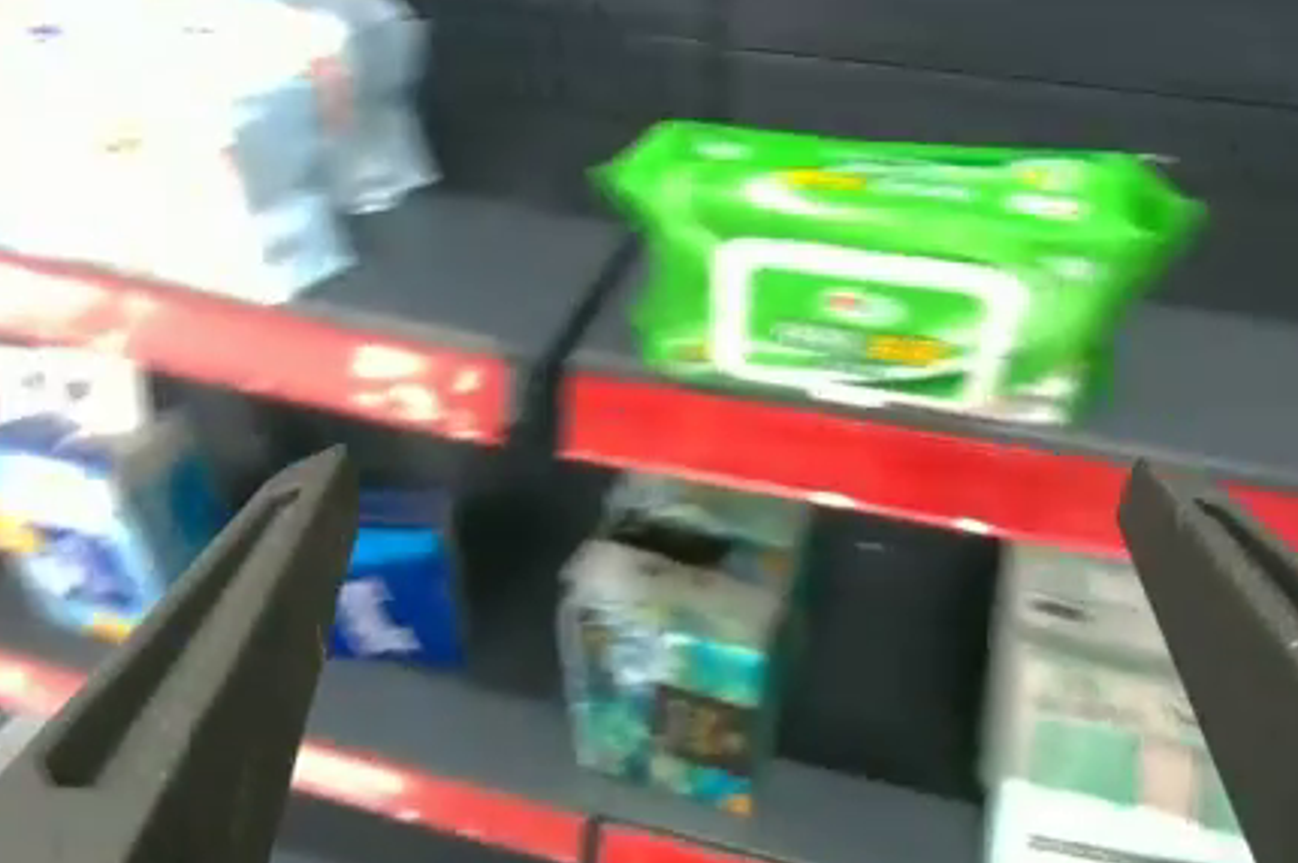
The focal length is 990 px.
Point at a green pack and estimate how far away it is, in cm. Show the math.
Pixel: (885, 273)
Opposite edges: (883, 403), (903, 145)
Span in the image = √((903 − 883)² + (403 − 145)²) = 259 px
True span ≈ 10.9 cm
Depth = focal length × true span / span in the image = 990 × 10.9 / 259 = 41.7 cm
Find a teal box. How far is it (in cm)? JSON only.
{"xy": [683, 577], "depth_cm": 68.6}
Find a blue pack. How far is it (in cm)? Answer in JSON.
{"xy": [393, 623], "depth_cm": 86.9}
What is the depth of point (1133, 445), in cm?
42.9
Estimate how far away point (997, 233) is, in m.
0.375
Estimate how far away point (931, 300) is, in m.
0.399
